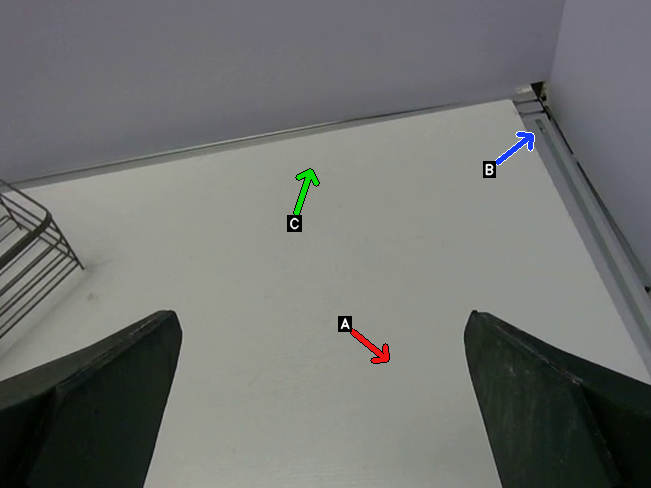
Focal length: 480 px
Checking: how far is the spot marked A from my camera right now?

48.9 cm.

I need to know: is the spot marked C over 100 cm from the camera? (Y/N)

N.

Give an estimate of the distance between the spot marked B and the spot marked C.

31.6 cm.

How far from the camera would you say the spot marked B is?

67.7 cm.

